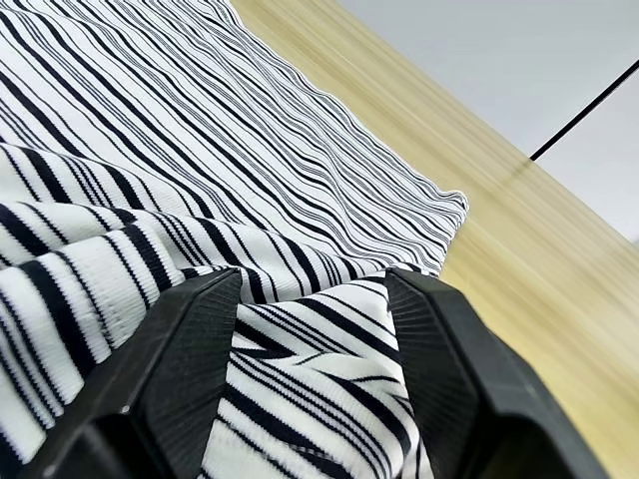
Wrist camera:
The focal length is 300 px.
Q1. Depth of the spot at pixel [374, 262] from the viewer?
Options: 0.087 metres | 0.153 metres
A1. 0.153 metres

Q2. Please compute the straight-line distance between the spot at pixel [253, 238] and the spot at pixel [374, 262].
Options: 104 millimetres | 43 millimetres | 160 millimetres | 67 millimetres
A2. 67 millimetres

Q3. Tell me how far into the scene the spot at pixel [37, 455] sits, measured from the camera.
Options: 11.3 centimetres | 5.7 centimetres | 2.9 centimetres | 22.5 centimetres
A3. 5.7 centimetres

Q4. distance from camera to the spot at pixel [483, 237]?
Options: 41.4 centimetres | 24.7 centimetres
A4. 24.7 centimetres

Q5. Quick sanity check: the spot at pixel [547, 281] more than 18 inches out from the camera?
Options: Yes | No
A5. No

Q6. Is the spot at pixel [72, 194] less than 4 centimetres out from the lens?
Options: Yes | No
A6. No

